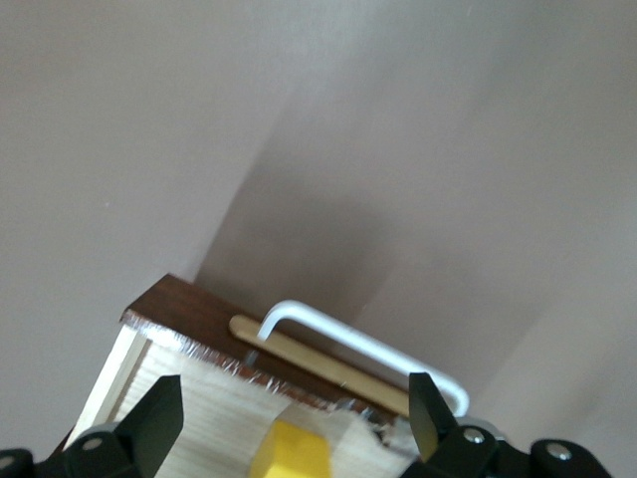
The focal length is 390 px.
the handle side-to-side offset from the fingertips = 4 centimeters to the right
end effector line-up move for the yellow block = 1 centimeter to the left, 11 centimeters down
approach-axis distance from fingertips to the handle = 10 centimeters
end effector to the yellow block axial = 11 centimeters
